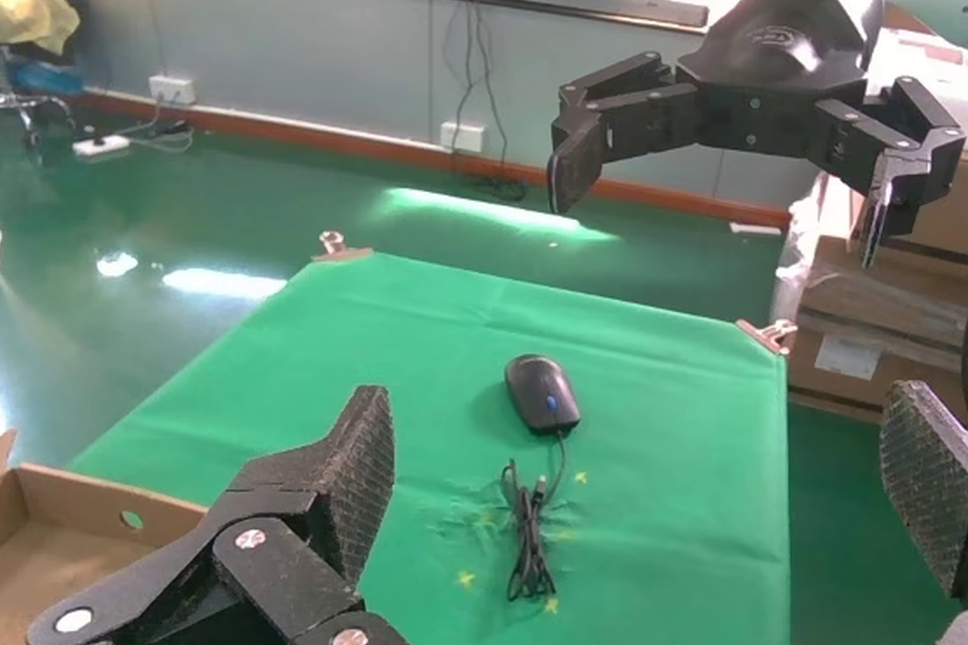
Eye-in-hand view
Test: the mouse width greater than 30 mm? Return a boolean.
True

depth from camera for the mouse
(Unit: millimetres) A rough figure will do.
About 715 mm.

